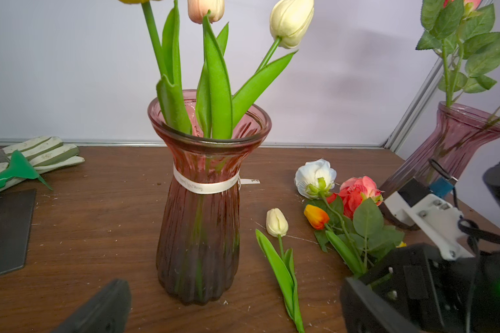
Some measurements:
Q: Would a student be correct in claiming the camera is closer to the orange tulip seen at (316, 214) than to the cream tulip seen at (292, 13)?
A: No.
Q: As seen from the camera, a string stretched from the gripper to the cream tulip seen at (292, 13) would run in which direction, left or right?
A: Right.
